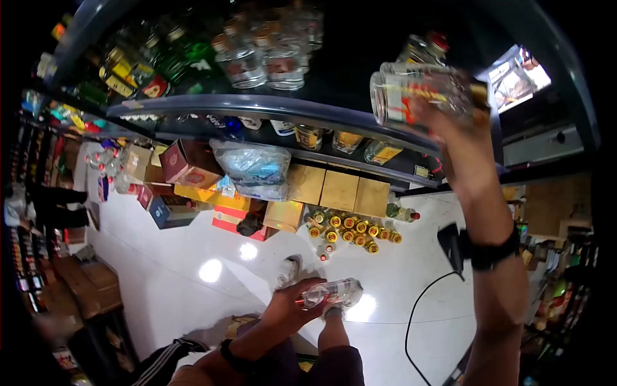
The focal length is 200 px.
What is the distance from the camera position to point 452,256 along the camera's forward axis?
0.657ft

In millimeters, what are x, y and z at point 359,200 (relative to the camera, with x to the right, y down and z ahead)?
(205, 20, 728)

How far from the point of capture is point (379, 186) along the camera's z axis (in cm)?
72.9

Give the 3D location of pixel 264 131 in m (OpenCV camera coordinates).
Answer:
(-0.136, -0.212, 0.627)

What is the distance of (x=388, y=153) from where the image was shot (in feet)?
1.535

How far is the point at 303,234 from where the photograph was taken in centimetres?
100.5

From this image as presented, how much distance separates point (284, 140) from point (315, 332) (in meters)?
0.977

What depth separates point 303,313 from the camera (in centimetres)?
30.7

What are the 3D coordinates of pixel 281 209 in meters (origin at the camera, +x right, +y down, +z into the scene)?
(-0.090, 0.056, 0.739)

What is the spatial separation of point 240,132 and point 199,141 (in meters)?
0.167

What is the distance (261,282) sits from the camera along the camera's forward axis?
1.021 metres

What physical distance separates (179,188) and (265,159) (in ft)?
1.744

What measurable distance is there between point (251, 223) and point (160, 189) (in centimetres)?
56.2

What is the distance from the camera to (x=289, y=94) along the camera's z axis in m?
0.338

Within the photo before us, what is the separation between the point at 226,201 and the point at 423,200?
102.6 centimetres

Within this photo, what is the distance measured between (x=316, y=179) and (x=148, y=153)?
35.52 inches

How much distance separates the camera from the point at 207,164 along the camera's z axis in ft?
2.451

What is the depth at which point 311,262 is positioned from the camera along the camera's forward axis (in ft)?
3.340
